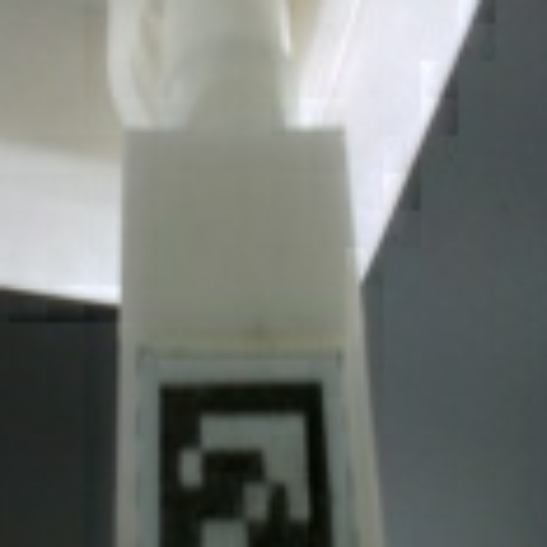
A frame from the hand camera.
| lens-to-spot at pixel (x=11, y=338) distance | 0.216 meters |
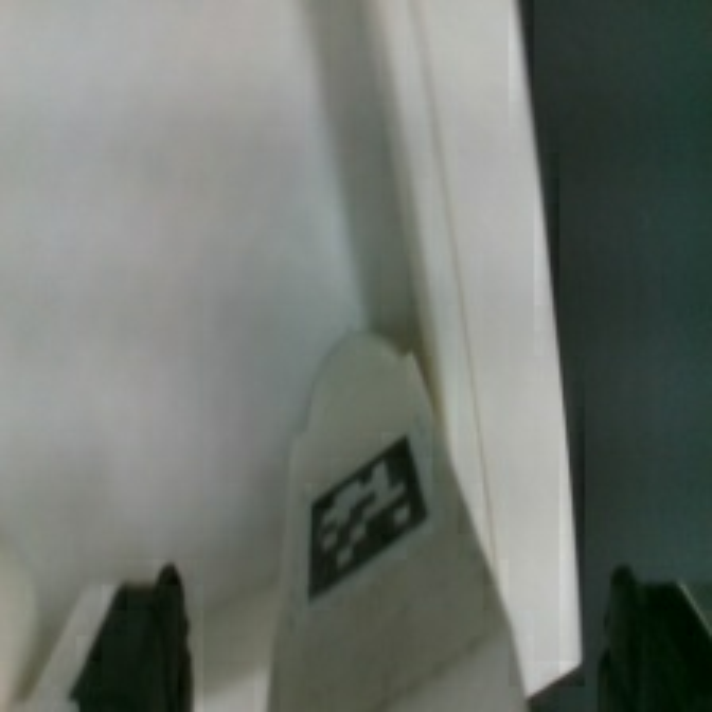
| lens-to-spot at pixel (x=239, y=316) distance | 0.137 meters |
